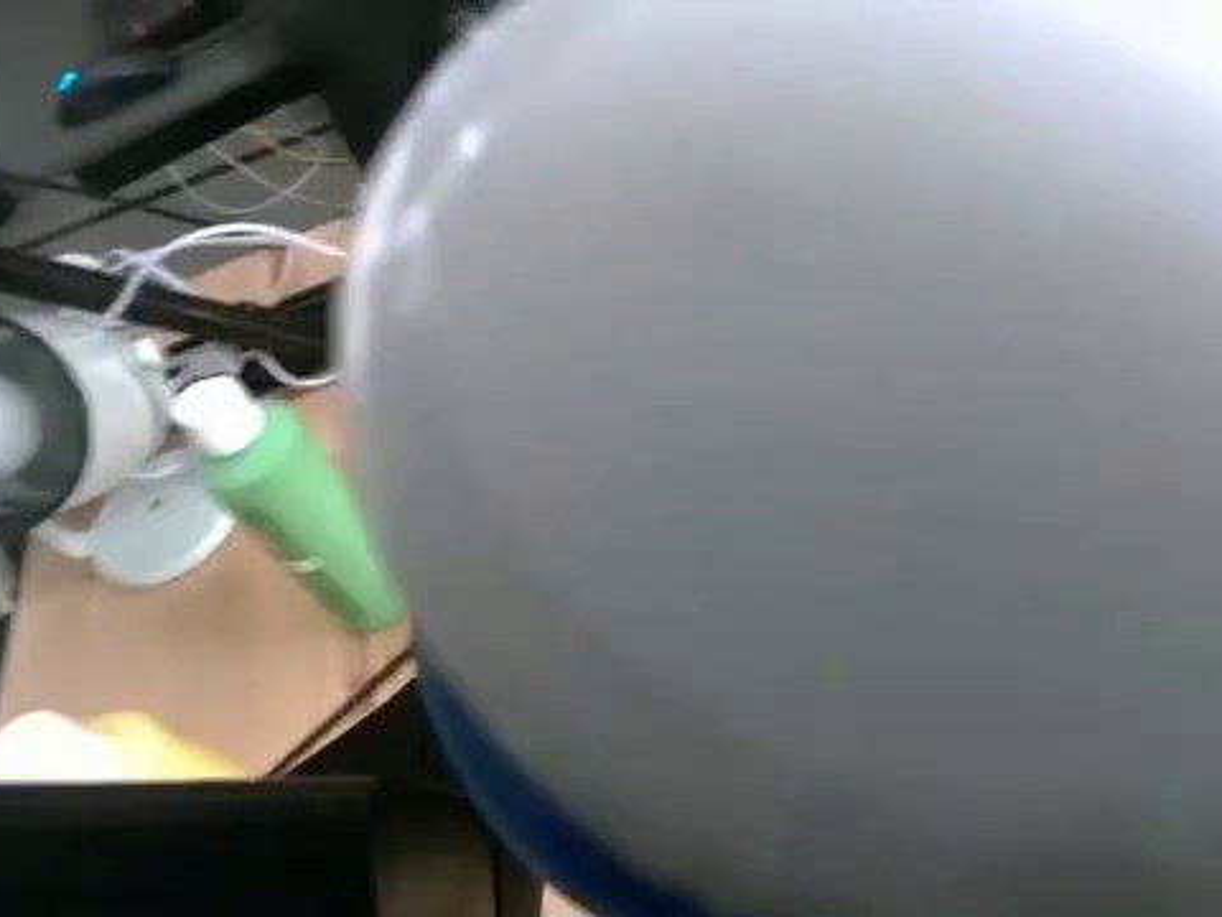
Can the hand, opened 3 in, get around the cap near 217,408? Return a boolean.
=> True
